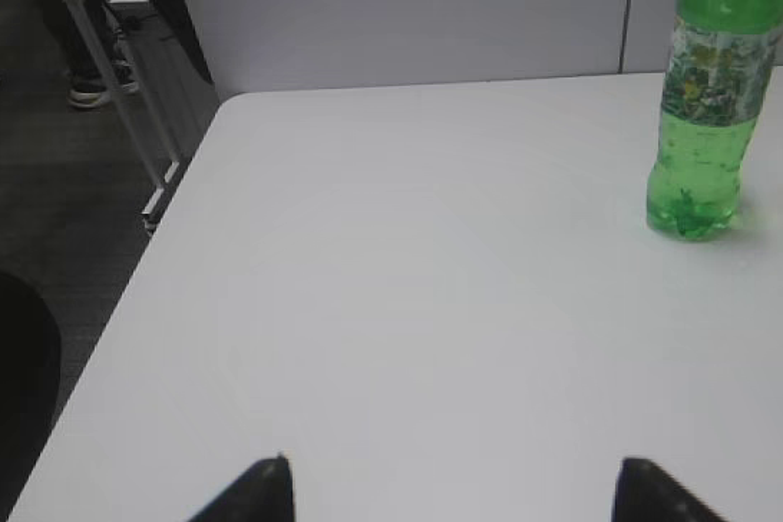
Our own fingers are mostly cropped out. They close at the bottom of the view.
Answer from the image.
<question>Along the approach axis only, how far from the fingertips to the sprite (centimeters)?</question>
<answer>approximately 31.5 cm</answer>
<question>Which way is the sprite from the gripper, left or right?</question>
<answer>right</answer>
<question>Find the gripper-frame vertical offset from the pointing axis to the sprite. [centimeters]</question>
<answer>up: 3.9 cm</answer>
